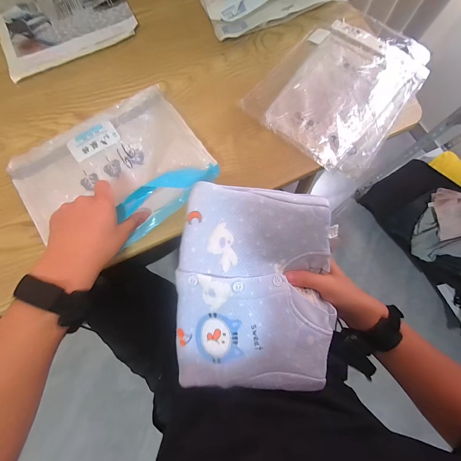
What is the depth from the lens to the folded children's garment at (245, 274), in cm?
30.0
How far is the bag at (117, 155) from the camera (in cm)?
37.3
